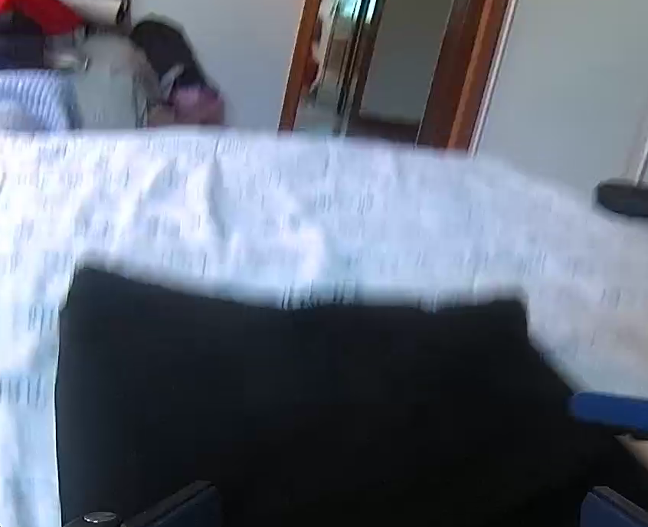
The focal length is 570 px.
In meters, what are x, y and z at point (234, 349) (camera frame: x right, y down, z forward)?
(-0.039, 0.036, 0.238)

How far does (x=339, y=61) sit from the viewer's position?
173.32 inches

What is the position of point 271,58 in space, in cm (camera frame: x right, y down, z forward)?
(-26.5, -96.3, 255.2)

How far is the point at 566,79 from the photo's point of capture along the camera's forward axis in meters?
1.279

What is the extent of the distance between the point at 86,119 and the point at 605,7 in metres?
1.664

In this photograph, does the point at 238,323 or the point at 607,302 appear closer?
the point at 238,323

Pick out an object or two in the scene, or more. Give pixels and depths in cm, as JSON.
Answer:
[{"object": "folded black pants", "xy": [302, 423], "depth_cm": 20.7}]

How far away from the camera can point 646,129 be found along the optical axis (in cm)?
99.7

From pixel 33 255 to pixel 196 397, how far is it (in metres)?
0.198

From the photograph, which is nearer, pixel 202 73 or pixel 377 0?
pixel 202 73

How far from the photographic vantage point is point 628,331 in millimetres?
370

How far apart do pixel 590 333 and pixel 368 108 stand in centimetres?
417.1

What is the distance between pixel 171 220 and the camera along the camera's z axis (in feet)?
1.379

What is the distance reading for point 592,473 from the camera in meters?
0.206

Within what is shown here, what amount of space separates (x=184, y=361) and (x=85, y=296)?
0.075 meters

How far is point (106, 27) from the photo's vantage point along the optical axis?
203.0 cm

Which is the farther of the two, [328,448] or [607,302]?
[607,302]

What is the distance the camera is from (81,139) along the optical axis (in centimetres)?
62.4
